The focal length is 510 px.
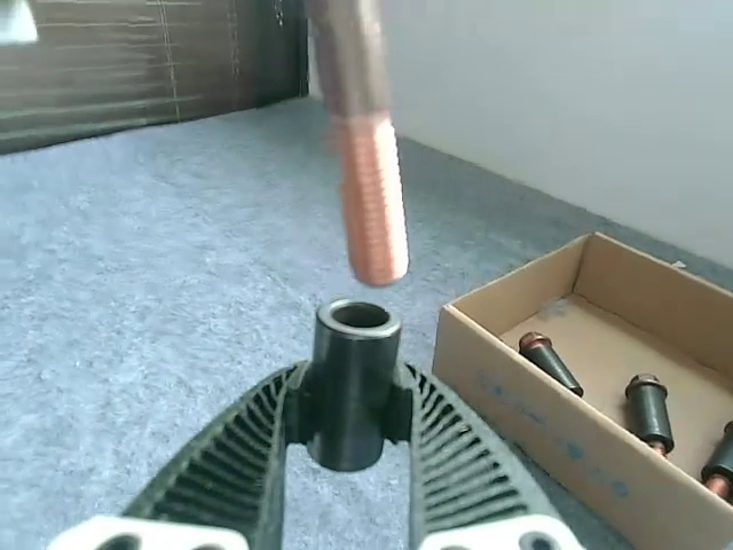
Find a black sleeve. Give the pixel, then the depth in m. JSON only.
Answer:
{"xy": [353, 379], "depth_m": 0.108}

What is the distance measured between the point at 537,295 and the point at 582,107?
0.723 feet

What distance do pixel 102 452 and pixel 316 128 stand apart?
498 millimetres

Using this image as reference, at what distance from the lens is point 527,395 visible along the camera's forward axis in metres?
0.248

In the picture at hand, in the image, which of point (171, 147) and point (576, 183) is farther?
point (171, 147)

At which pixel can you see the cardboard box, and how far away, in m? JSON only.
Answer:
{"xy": [596, 276], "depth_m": 0.351}

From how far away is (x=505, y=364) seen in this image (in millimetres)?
251

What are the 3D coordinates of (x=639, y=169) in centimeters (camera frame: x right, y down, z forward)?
(22.6, -9.2, 45.2)

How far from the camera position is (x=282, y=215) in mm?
460

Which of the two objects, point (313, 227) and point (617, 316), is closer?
point (617, 316)

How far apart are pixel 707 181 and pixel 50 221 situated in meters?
0.538

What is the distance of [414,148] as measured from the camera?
2.019 ft

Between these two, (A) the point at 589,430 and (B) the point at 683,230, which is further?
(B) the point at 683,230

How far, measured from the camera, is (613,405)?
11.31 inches

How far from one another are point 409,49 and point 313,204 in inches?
9.57

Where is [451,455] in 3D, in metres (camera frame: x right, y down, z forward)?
(0.013, 0.032, 0.092)

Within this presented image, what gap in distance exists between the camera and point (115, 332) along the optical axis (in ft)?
1.055

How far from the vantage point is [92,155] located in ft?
1.821

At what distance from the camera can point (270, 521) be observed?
0.267 ft
